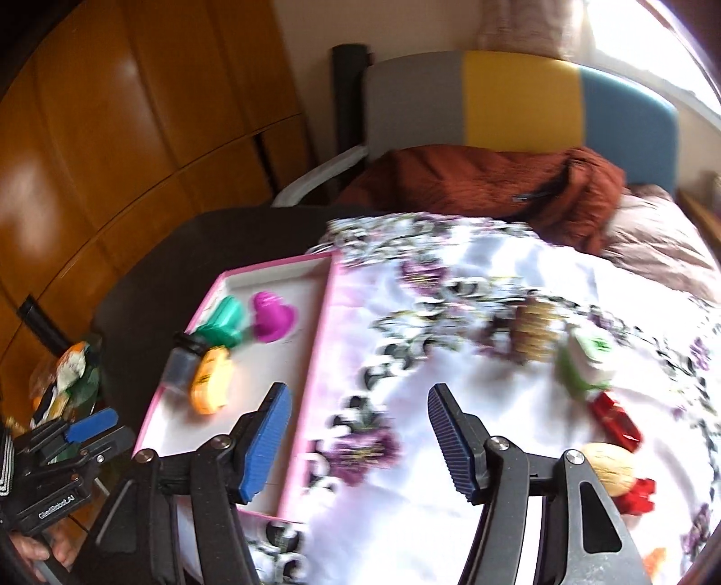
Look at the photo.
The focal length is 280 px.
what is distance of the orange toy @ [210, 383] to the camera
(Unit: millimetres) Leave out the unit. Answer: 234
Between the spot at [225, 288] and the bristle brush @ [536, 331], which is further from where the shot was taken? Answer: spot at [225, 288]
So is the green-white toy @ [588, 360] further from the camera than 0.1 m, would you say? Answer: yes
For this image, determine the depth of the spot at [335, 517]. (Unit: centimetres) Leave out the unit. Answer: 17
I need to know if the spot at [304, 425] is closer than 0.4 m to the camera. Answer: yes
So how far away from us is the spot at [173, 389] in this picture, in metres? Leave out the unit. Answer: 0.24
